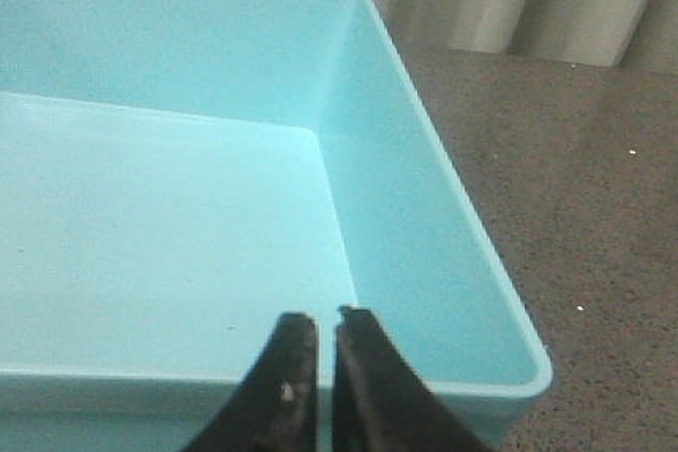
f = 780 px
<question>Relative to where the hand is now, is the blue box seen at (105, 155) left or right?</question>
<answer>left</answer>
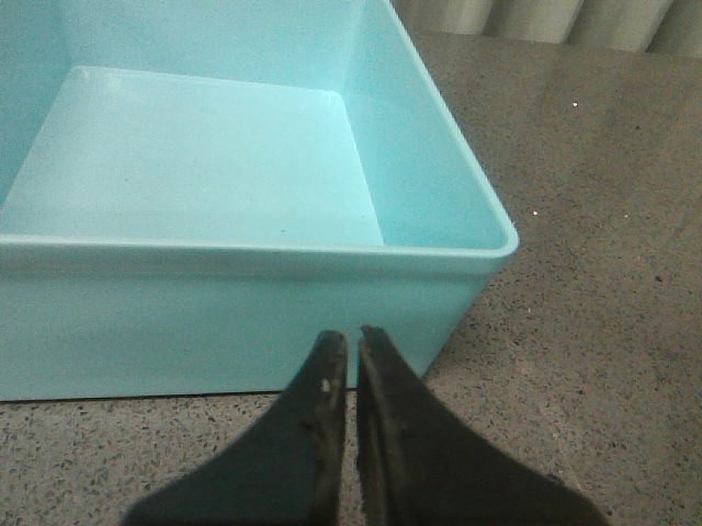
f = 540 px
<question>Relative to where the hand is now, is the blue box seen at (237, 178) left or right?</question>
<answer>left</answer>
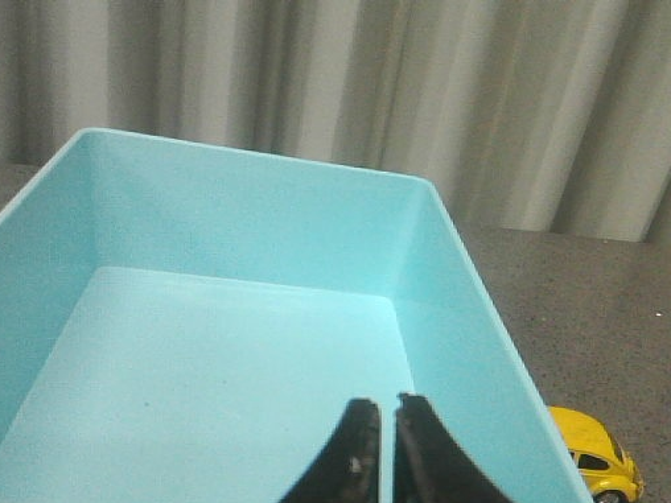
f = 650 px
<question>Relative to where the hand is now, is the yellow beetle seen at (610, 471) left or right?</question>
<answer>right</answer>
